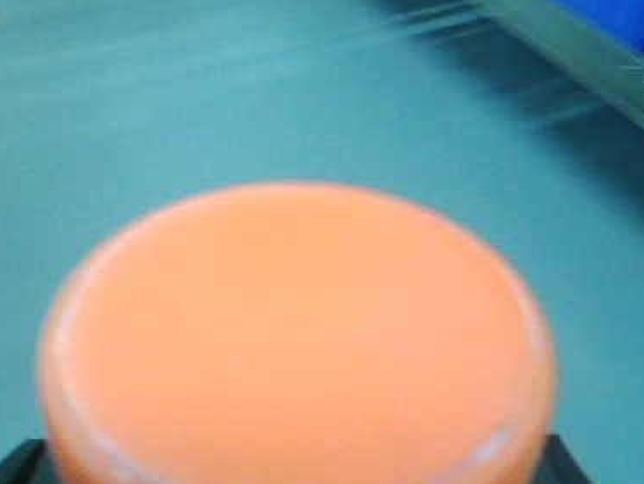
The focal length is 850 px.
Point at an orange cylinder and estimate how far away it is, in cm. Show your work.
Position in the image: (292, 391)
Edges: (49, 441), (544, 441)
Size in pixels = 544 − 49 = 495 px
Real size ≈ 4.3 cm
Distance = focal length × real size ÷ size in pixels = 850 × 4.3 ÷ 495 = 7.4 cm
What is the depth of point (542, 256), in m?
1.681
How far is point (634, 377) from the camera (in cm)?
147.3
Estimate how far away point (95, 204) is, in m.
1.778
